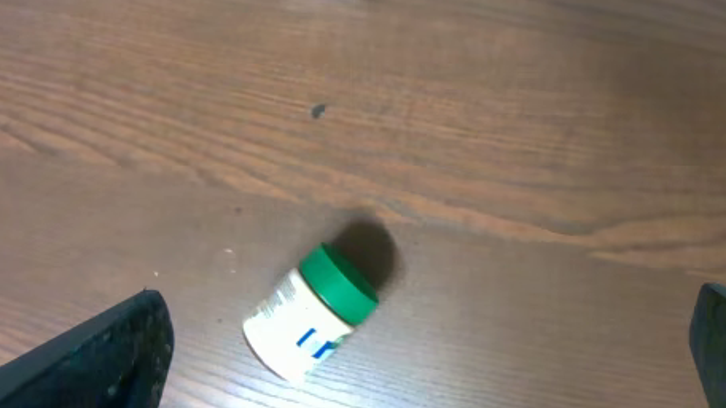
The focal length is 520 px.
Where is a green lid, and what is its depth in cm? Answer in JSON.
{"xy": [333, 276], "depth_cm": 37.7}
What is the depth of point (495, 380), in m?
0.405
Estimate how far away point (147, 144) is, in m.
0.479
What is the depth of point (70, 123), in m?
0.491
